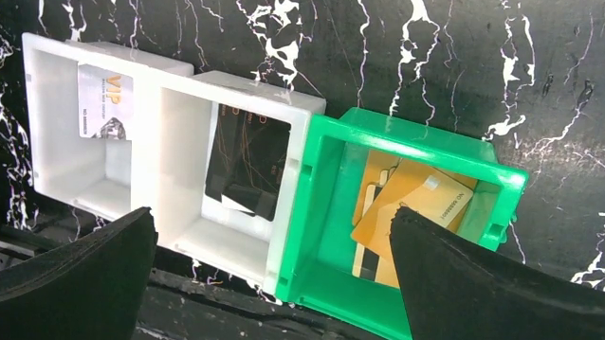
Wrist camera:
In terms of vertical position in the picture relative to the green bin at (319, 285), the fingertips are further up.
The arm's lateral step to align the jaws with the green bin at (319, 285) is 0.04 meters right.
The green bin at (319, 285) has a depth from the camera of 0.34 meters.
